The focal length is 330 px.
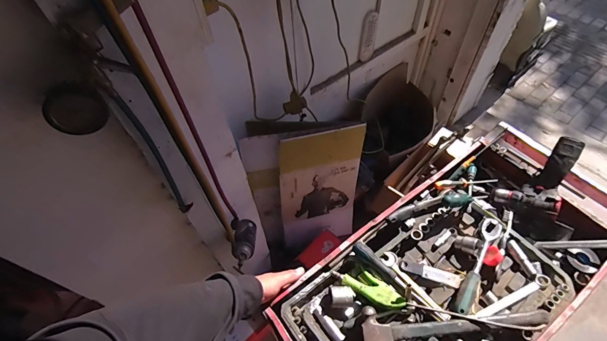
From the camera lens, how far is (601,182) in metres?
1.716

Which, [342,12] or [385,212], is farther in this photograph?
[342,12]

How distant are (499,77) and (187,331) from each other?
2.463m

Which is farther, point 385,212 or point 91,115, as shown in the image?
point 385,212

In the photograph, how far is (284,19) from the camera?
1014 millimetres

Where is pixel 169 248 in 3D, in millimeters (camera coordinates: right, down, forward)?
(-357, 207, 874)

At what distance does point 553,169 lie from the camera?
0.761 metres

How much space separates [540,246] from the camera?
756mm

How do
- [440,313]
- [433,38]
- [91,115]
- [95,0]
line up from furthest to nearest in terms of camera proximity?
[433,38]
[440,313]
[91,115]
[95,0]

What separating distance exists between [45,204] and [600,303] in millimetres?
1973

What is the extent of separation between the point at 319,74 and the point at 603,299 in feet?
5.032

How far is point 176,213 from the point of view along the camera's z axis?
83.2 cm

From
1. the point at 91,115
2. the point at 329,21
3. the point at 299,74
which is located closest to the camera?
the point at 91,115

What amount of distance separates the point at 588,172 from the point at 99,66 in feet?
7.355

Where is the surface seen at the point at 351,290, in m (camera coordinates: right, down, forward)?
(0.098, 0.245, 0.674)

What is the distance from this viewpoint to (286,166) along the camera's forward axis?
4.100ft

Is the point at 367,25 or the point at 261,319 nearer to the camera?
the point at 261,319

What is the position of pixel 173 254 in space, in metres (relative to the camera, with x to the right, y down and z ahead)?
(-0.356, 0.231, 0.903)

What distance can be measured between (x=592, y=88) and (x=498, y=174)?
2.037 metres

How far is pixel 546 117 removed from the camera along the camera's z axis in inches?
80.52

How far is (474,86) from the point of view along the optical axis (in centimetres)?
182.6

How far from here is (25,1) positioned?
447 mm

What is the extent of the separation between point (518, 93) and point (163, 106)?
7.873 ft
